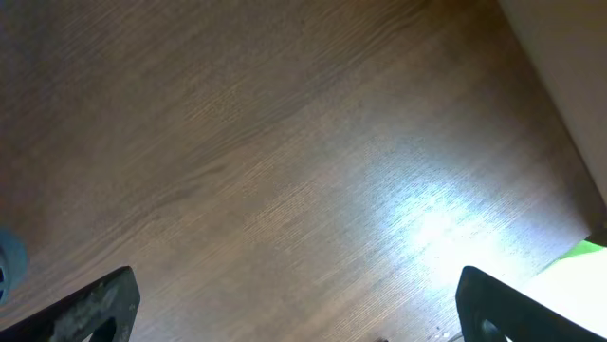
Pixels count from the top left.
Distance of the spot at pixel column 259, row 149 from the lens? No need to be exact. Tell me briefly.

Along the camera's viewing axis, the spot at pixel column 259, row 149 is 36 centimeters out.

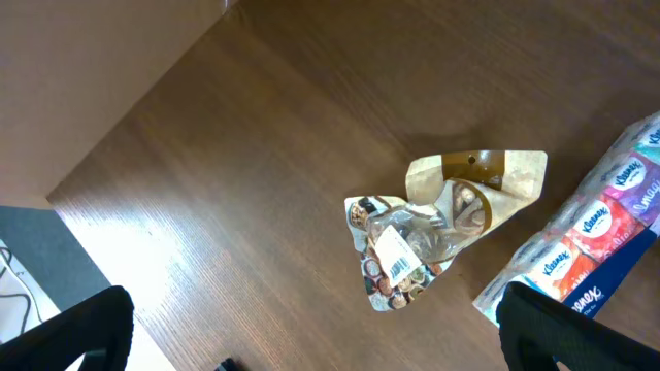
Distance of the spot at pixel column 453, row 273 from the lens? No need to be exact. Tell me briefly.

Along the camera's viewing axis, the spot at pixel column 453, row 273 is 38 centimeters out.

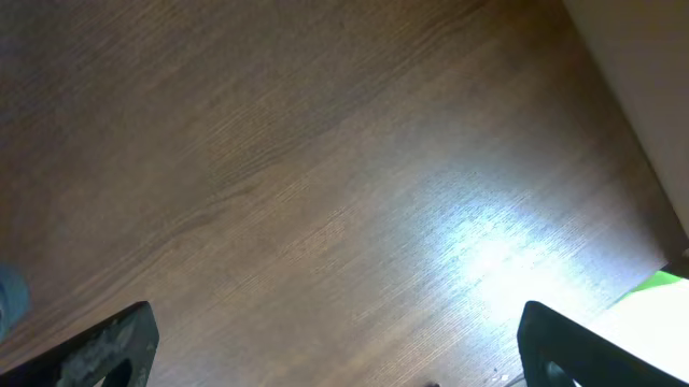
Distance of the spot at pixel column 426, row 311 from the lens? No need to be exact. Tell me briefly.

Along the camera's viewing axis, the spot at pixel column 426, row 311 is 40 centimeters out.

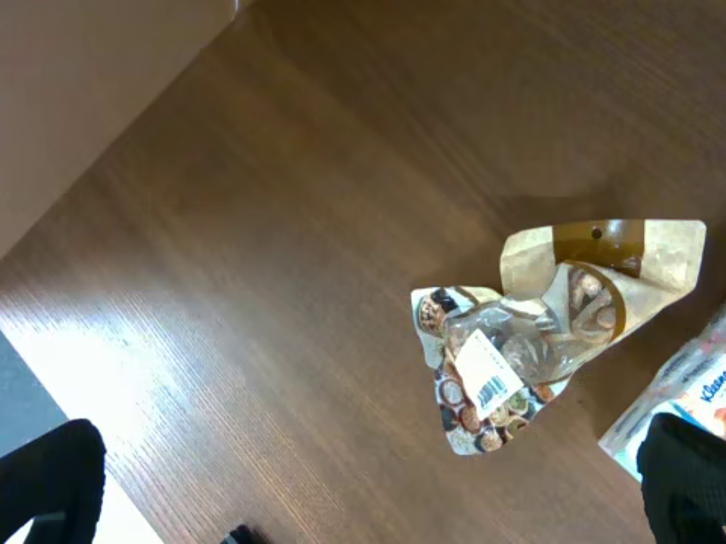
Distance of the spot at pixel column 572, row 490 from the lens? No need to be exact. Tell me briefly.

Along the camera's viewing axis, the spot at pixel column 572, row 490 is 36 centimeters out.

